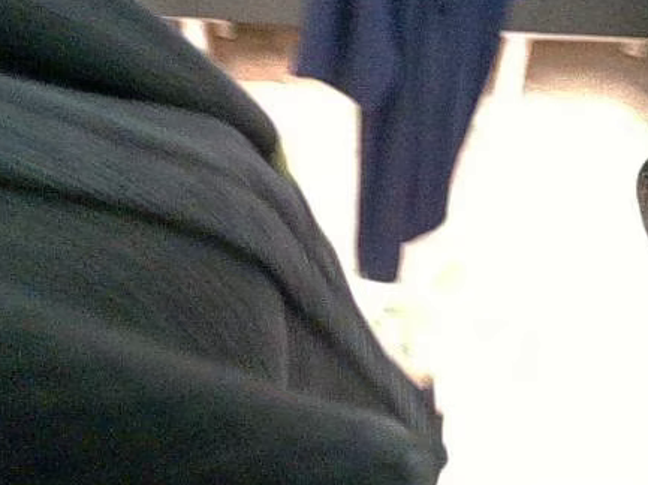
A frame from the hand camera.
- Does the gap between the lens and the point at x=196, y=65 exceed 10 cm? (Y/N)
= N
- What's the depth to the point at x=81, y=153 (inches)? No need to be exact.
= 3
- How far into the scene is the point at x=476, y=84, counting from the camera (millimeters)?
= 690
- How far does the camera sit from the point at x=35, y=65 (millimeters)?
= 71
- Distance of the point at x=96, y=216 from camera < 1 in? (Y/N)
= N
